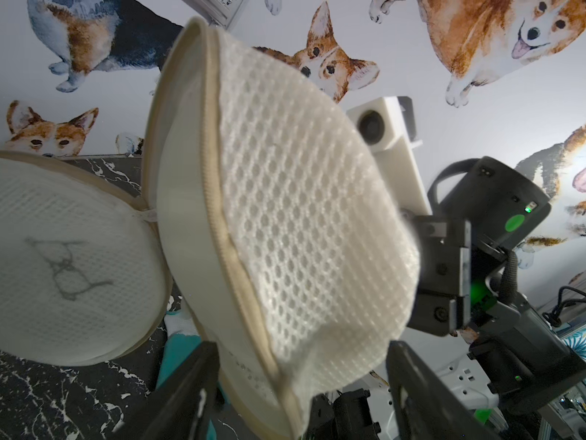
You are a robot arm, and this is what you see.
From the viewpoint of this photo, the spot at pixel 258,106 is 7.1 centimetres away.
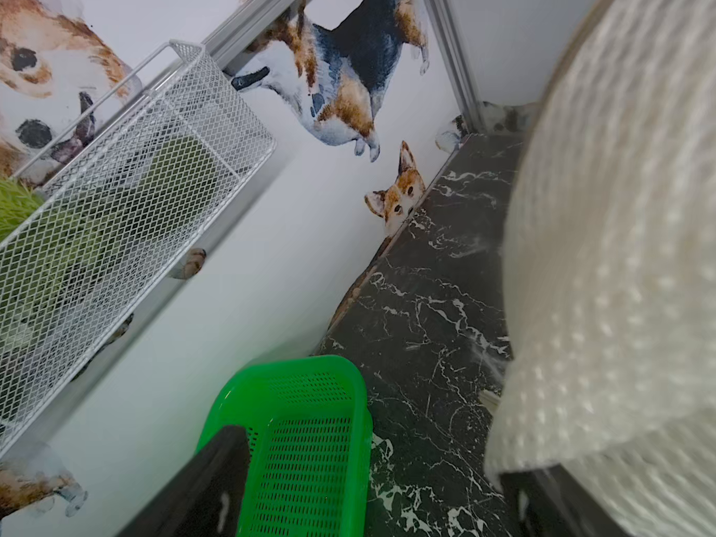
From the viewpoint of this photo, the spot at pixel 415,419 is 48.5 centimetres away.
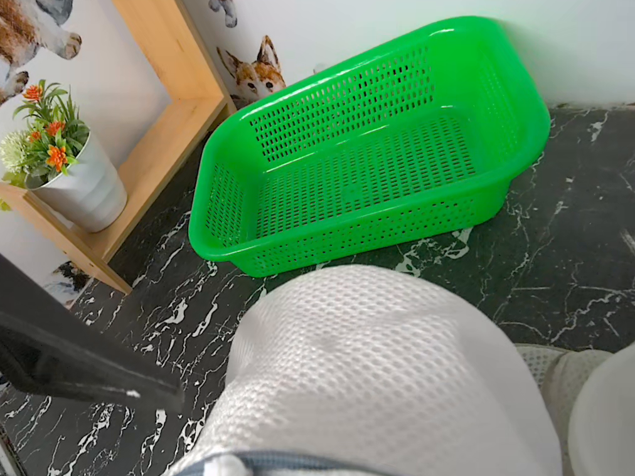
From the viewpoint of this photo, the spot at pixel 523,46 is 58.3 centimetres away.
